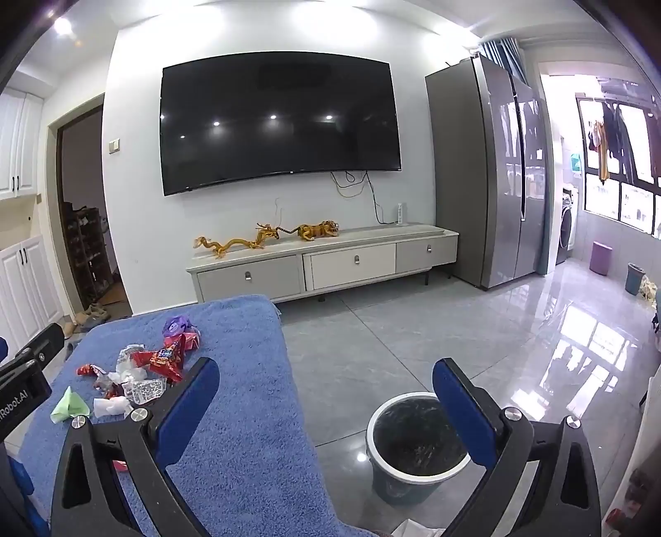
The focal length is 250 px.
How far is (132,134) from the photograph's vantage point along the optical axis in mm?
1032

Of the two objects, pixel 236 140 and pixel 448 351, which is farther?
pixel 236 140

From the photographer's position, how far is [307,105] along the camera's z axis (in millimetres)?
1280

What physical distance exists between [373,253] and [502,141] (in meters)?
1.25

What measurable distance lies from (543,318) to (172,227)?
2.45 m

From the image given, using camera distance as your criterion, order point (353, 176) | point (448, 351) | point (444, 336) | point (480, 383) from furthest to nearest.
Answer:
point (353, 176)
point (444, 336)
point (448, 351)
point (480, 383)

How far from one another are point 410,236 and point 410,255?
0.13 meters

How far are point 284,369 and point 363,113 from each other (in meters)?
1.68

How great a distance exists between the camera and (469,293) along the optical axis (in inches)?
64.04

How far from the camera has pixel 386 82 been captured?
1.34 metres

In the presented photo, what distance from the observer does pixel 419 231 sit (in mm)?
1664

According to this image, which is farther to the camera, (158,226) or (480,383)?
(158,226)

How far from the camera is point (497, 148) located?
1194 millimetres

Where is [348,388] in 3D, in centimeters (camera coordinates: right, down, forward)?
(8.9, 39.4, 94.8)

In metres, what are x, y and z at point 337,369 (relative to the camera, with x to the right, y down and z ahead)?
(0.051, 0.350, 1.058)

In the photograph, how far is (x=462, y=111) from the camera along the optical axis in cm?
129.0

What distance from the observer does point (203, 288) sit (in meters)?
1.26
